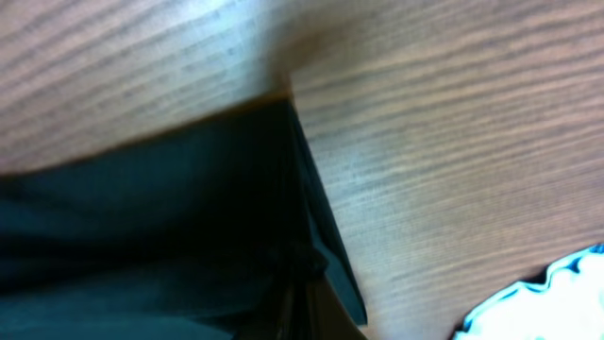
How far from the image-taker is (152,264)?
0.218 meters

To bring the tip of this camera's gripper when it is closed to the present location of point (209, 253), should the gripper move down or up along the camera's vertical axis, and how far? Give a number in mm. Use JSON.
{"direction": "down", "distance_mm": 25}

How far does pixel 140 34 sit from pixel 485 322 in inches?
13.17

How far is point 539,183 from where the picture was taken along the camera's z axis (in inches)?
7.75

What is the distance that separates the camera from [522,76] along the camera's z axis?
0.529 ft

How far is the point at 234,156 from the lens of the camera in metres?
0.181

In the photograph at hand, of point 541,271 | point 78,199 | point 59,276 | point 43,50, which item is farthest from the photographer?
point 541,271

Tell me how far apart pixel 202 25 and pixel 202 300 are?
18.3 cm

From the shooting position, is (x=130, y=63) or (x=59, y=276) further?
(x=59, y=276)

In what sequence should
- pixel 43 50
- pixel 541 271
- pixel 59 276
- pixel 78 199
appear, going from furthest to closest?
pixel 541 271 > pixel 59 276 > pixel 78 199 > pixel 43 50

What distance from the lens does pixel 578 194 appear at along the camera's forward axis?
20.2cm

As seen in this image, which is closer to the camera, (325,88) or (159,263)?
(325,88)

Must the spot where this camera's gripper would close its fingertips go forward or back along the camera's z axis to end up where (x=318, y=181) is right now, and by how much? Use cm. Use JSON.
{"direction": "forward", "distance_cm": 9.8}

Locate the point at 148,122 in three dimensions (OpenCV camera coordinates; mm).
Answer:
(-85, -26, 171)

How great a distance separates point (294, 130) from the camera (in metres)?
0.174

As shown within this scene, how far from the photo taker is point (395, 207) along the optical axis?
205mm

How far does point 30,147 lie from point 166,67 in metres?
0.100

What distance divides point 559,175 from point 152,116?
0.251 m

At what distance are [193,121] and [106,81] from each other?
0.157 feet

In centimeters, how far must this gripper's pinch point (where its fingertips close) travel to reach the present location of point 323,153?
10.0

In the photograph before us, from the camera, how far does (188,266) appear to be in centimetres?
21.8

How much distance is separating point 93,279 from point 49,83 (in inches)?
5.39

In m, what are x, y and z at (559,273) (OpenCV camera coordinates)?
(0.202, 0.081, 0.235)

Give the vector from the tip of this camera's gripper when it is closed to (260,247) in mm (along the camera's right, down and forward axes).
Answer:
(-26, 19, 115)

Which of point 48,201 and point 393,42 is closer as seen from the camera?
point 393,42

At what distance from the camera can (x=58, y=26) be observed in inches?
5.75

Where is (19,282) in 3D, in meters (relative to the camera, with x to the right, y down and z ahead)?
(-0.199, 0.081, 0.216)
